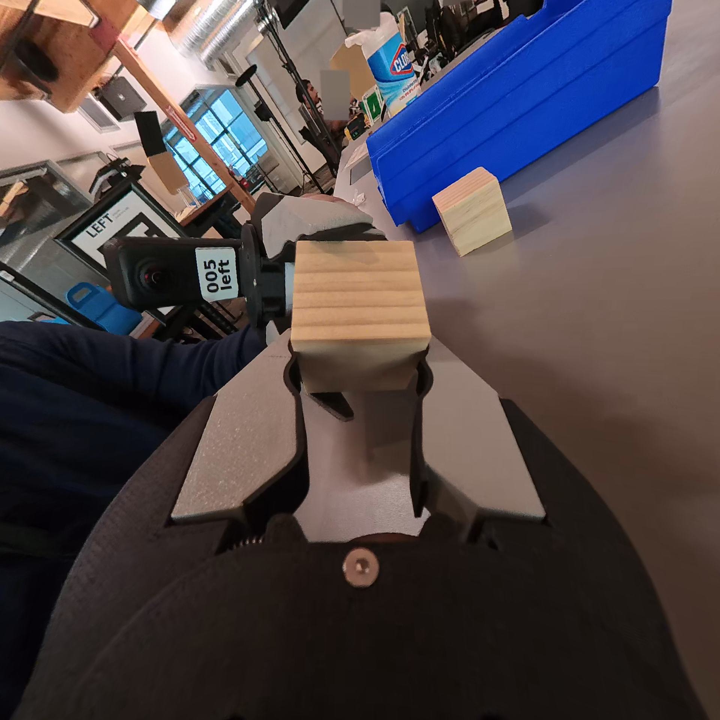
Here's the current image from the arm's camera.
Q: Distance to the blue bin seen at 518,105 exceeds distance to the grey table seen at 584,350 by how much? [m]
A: 0.131
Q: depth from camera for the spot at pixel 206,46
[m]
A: 4.787
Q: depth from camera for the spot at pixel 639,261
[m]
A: 0.186
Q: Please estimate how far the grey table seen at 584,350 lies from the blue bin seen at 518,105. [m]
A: 0.282
